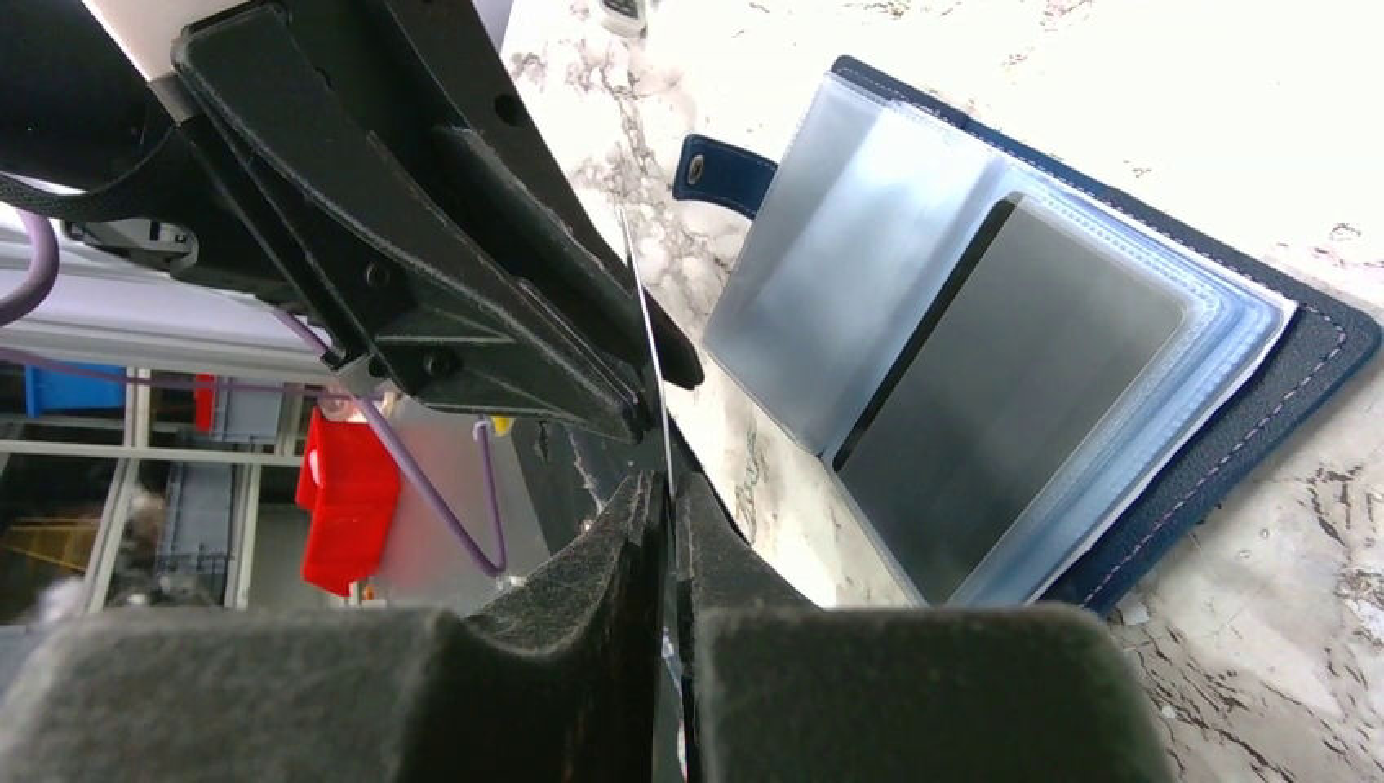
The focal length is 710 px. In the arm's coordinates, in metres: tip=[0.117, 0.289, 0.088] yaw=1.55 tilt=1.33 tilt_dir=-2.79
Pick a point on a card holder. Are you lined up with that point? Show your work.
Card holder: pixel (1329, 343)
Where the gripper would land if it went straight down: (891, 502)
Gap right in the picture ≈ 0.093 m
Gap up in the picture ≈ 0.017 m
Picture right, in the arm's axes = (cos(yaw), sin(yaw)) = (cos(1.55), sin(1.55)) = (0.021, 1.000)
Picture up, in the arm's axes = (-sin(yaw), cos(yaw)) = (-1.000, 0.021)
Move = gap right * picture right + gap up * picture up = 0.093 * (0.021, 1.000) + 0.017 * (-1.000, 0.021) = (-0.015, 0.093) m
New position = tip + move = (0.117, 0.289) + (-0.015, 0.093) = (0.102, 0.382) m
Length of the move = sqrt((-0.015)^2 + 0.093^2) = 0.094 m
Lined up (within 0.02 m)? 0.094 >= 0.02, so no
